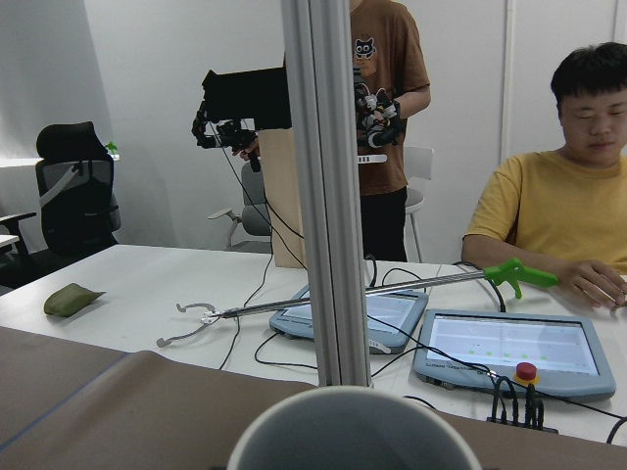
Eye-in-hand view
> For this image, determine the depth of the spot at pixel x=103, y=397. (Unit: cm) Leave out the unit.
65.5
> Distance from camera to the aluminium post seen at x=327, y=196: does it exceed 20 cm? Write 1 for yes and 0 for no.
1
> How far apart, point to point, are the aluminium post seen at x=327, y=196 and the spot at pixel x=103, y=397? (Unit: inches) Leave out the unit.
17.9
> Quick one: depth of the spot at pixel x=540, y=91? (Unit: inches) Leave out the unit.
81.0
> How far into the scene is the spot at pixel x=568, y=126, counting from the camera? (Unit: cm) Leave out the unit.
113.9
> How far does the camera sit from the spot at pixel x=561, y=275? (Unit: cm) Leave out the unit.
97.3
